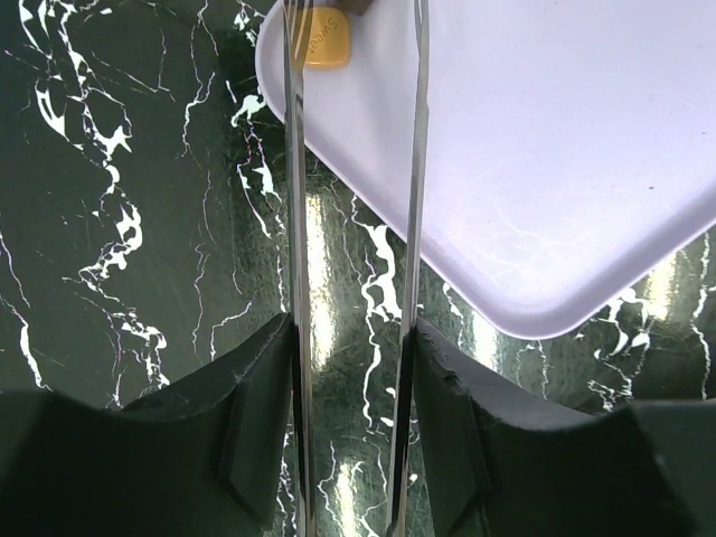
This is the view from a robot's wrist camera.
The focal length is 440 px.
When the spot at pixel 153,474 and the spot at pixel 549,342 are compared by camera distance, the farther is the spot at pixel 549,342.
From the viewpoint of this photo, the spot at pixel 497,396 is 0.08 meters away.
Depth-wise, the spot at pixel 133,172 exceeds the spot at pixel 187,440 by 0.19 meters.
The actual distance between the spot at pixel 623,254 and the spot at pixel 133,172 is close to 0.27 meters.
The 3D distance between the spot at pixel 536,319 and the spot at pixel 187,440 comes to 0.22 meters.
